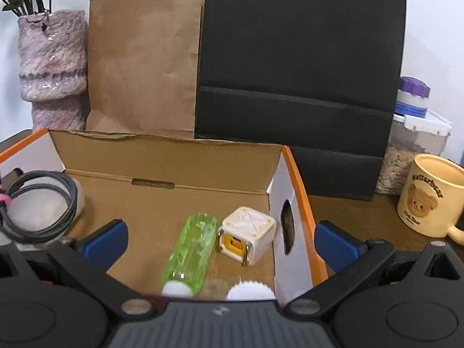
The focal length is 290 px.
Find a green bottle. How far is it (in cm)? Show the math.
Location: (191, 252)
Opposite edges: (172, 250), (209, 262)
Size in pixels = sqrt((209 - 172)^2 + (262 - 250)^2) = 39 px
Actual size ≈ 3.2 cm
Distance from the camera = focal length * actual size / size in pixels = 290 * 3.2 / 39 = 23.8 cm
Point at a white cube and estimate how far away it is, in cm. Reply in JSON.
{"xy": [247, 235], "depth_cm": 23.9}
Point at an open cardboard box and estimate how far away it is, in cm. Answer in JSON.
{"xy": [167, 160], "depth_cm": 35.2}
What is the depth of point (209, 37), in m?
0.326
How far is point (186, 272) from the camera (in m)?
0.213
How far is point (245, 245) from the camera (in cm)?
23.8
